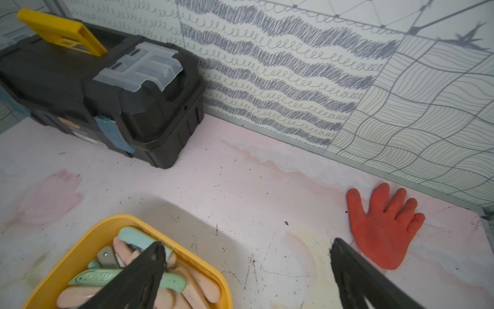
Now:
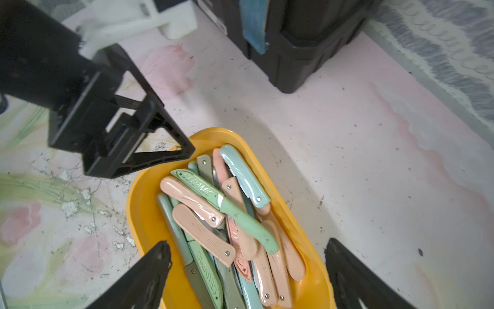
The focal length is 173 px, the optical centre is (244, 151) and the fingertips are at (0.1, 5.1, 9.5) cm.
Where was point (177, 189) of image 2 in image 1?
[77, 295]
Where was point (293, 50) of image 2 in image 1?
[146, 145]
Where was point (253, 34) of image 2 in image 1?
[120, 144]
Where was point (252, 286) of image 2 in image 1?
out of view
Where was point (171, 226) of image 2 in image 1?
out of view
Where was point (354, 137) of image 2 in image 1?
[223, 174]
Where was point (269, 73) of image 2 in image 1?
[149, 161]
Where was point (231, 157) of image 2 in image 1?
[130, 235]
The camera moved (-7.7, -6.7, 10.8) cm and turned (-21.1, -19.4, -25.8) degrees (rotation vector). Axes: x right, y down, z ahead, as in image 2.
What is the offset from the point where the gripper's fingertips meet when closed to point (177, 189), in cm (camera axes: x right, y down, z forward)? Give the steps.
Same point in image 1: (77, 295)
Lens distortion: small, but non-square pixels can throw off triangulation
Estimated depth ~ 23.4 cm
Right of the camera ~ -9.1 cm
Down from the camera ~ 4.8 cm
Offset = (right, down, depth) - fingertips = (-9.1, 4.8, 23.4) - (0.1, 5.1, 9.5) = (-9.2, -0.3, 13.9) cm
If I closed now, would that point be between the fingertips? no
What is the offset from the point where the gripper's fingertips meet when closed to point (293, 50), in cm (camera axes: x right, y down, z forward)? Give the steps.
Same point in image 1: (146, 145)
Lens distortion: small
Corrected for the turn = (146, 145) rotated by (21.1, 19.4, 25.8) degrees = (231, 53)
Parallax in x = 231 - 293 = -62 px
Pixels from centre = 231 - 244 = -13 px
Depth = (focal length * move right - pixels from centre * move ahead) / parallax = (173 * (-7.7) - (-13) * 10.8) / (-62) = (-1332.1 - (-140.4)) / (-62) = -1191.7 / (-62) = 19.2 cm
Right of the camera ~ 5.4 cm
Down from the camera ~ -10.5 cm
Offset = (right, down, depth) - fingertips = (5.4, -10.5, 19.2) - (0.1, 5.1, 9.5) = (5.3, -15.6, 9.7) cm
If I closed now, would that point be between the fingertips? no
